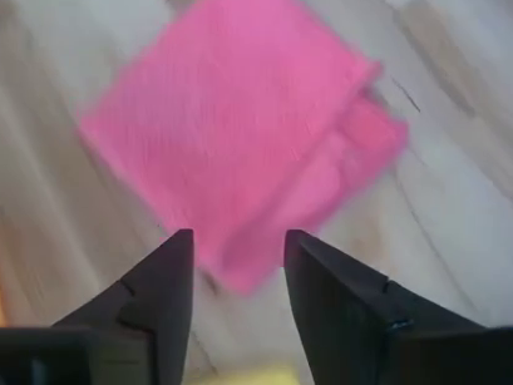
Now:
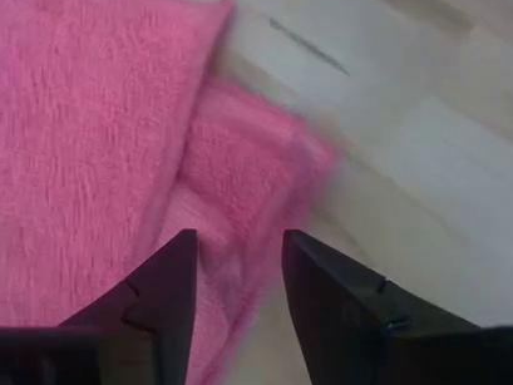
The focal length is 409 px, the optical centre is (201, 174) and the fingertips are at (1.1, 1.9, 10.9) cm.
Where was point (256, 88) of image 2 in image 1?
[381, 106]
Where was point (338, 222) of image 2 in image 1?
[400, 181]
